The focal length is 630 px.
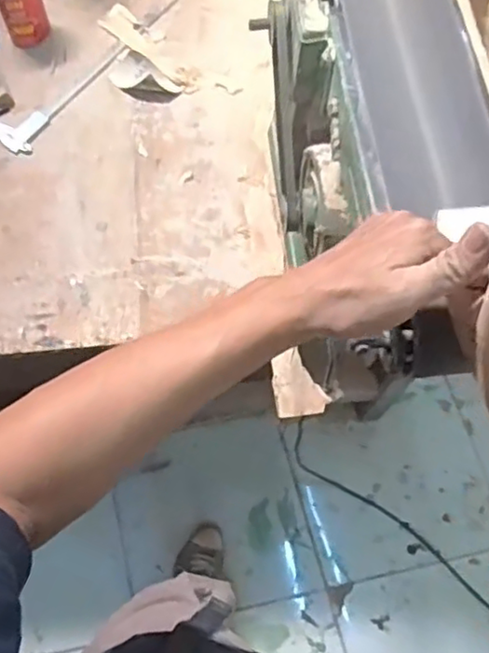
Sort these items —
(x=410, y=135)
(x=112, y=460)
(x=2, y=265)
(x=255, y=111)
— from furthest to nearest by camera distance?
(x=255, y=111), (x=2, y=265), (x=410, y=135), (x=112, y=460)

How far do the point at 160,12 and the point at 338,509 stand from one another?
1.018 m

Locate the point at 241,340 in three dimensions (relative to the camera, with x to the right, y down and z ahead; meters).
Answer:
(-0.003, 0.009, 0.388)

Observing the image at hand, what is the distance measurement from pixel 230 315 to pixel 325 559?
1.081 meters

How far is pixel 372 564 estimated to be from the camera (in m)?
1.337

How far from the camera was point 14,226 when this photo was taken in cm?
84.0

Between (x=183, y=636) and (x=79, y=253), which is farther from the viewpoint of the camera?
(x=79, y=253)

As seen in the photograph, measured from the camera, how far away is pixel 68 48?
95.2cm

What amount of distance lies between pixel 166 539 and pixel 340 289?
1.079 m

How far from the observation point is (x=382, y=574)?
4.357 ft

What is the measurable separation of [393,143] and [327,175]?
0.100 m

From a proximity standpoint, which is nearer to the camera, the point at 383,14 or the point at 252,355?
the point at 252,355

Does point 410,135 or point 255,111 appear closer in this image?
point 410,135

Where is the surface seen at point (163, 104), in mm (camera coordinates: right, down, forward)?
(-120, -321, 920)

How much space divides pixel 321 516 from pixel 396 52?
101.5cm

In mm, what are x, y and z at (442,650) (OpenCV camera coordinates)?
(377, 625, 1261)

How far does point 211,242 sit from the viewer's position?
2.705ft

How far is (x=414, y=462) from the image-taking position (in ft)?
4.558

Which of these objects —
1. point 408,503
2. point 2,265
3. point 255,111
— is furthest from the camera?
point 408,503

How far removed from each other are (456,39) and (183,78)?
0.441 meters

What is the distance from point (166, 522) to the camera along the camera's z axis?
1.346m

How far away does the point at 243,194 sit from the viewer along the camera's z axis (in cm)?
85.2

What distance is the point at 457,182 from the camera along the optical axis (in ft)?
1.769
